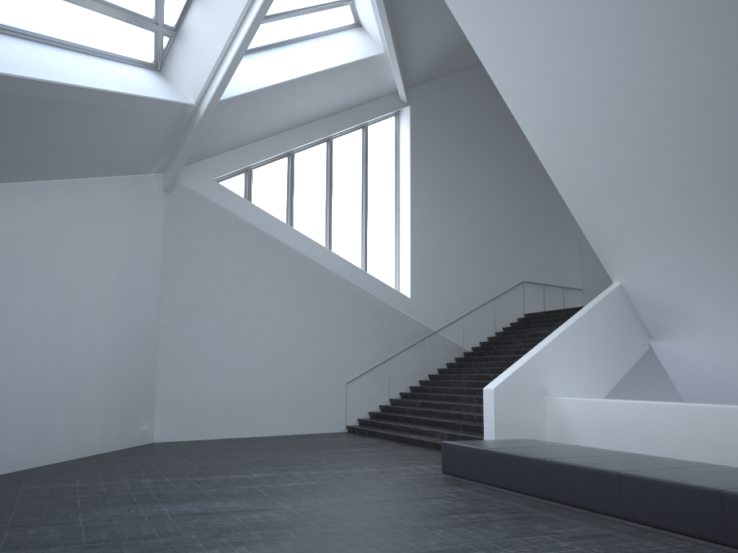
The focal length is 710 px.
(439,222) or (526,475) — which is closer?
(526,475)

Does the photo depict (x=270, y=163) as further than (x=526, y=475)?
Yes

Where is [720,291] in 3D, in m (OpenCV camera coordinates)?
(6.98, 0.29, 14.13)

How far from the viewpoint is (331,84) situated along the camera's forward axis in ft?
58.9

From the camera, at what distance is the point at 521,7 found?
11.6m

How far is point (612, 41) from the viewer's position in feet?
35.1

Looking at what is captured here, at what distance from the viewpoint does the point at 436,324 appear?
21.2 metres

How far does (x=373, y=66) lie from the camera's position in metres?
18.7

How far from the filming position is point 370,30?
18.1m

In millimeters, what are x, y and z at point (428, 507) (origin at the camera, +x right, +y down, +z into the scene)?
(677, 2612, 8002)

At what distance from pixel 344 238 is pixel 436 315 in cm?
370

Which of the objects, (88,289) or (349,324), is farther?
(349,324)

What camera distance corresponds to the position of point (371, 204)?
821 inches

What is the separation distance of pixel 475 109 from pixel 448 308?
267 inches

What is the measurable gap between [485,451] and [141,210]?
30.8 feet

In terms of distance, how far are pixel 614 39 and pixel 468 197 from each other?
1211 cm

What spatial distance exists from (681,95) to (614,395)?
51.7 feet

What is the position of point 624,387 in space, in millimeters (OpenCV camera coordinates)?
(8580, 3753, 23886)

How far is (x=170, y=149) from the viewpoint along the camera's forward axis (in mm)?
15347

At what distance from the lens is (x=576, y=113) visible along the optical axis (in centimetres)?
1282

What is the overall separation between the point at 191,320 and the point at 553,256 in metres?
14.1

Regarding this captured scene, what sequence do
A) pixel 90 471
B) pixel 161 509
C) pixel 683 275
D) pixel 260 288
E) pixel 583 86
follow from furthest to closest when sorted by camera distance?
pixel 260 288 > pixel 683 275 > pixel 583 86 > pixel 90 471 > pixel 161 509

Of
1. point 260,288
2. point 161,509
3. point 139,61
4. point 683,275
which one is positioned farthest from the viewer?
point 260,288
